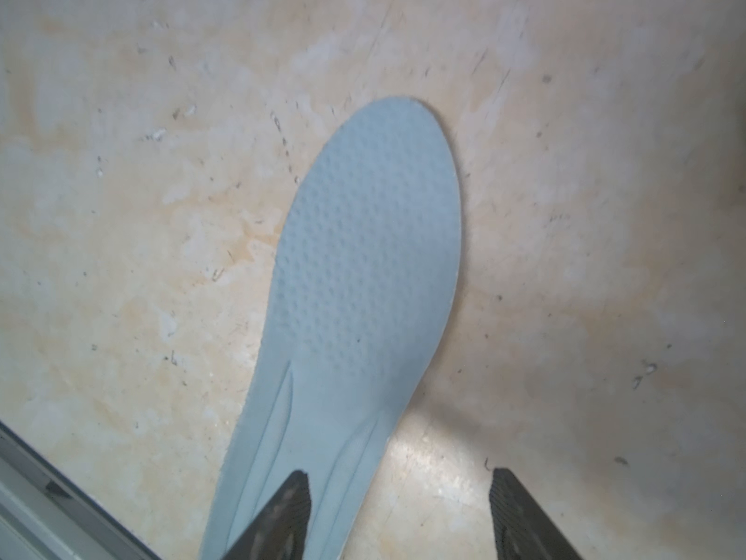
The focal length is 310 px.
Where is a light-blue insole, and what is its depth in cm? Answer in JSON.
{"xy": [367, 253], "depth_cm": 13.9}
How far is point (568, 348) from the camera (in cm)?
12.5
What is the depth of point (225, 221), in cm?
15.5
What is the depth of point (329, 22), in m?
0.141
